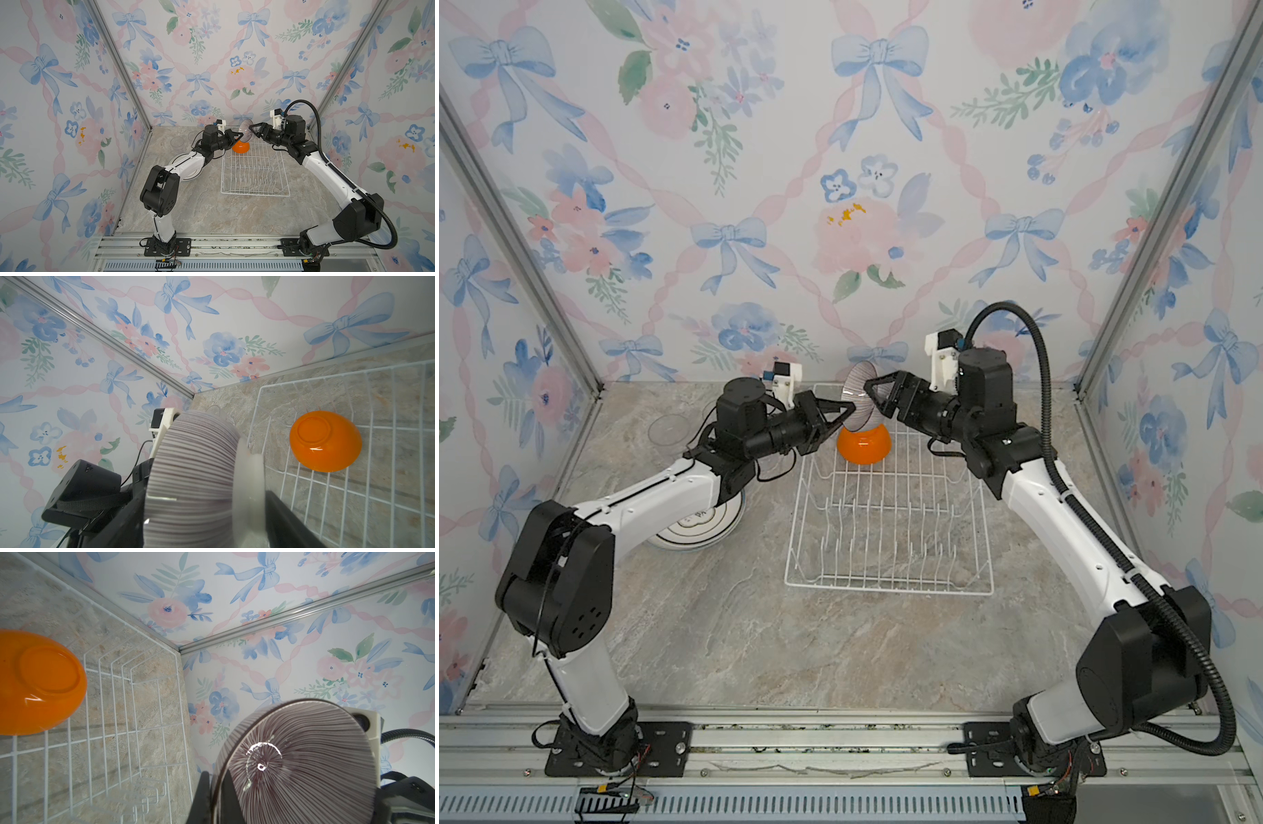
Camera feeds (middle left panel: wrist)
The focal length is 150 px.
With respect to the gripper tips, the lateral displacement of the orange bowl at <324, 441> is 209 millimeters to the right.
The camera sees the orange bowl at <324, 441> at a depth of 262 millimeters.
